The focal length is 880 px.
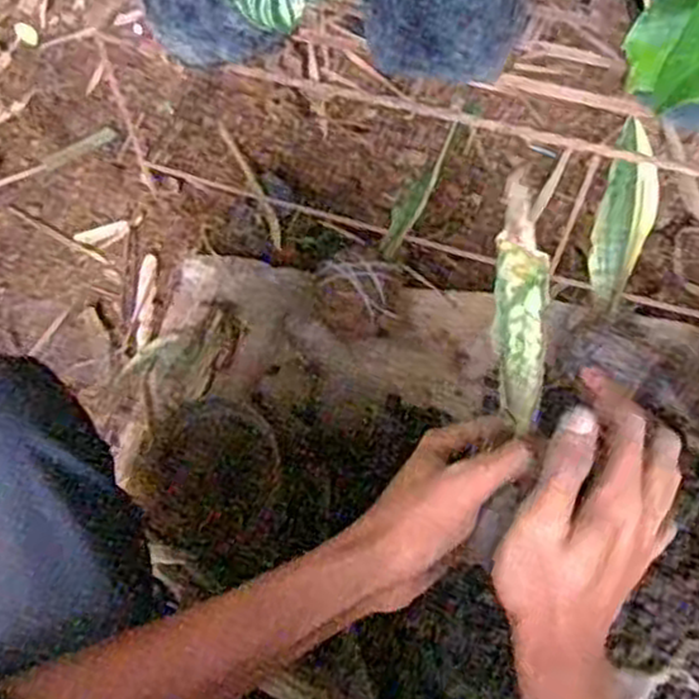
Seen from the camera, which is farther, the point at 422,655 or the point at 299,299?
the point at 299,299

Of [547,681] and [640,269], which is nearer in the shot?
[547,681]

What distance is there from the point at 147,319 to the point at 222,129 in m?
0.312

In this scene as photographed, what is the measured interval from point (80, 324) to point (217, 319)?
16.6 cm

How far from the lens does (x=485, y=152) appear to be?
3.749 feet

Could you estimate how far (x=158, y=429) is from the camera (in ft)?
2.789

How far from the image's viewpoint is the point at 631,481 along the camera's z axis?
449 mm

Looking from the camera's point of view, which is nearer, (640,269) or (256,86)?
(640,269)

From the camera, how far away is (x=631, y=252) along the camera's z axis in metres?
0.925

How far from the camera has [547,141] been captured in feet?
3.658

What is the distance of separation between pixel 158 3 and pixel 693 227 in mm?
672

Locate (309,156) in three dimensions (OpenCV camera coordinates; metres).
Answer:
(-0.053, -0.254, 1.146)

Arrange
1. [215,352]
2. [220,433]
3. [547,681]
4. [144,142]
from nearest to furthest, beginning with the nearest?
1. [547,681]
2. [220,433]
3. [215,352]
4. [144,142]

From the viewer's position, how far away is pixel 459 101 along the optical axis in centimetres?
118.4

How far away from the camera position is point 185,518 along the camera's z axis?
2.822 ft

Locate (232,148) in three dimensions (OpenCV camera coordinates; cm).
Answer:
(-15.7, -26.9, 116.7)

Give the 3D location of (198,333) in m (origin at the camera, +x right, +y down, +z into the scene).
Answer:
(-0.176, -0.019, 1.017)

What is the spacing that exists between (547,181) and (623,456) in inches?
28.77

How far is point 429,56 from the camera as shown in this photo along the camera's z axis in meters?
0.793

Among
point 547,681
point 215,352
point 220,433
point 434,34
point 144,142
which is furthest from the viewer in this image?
point 144,142

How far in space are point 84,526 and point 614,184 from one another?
27.77 inches

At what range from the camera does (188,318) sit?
103.1cm

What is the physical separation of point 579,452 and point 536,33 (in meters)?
0.974
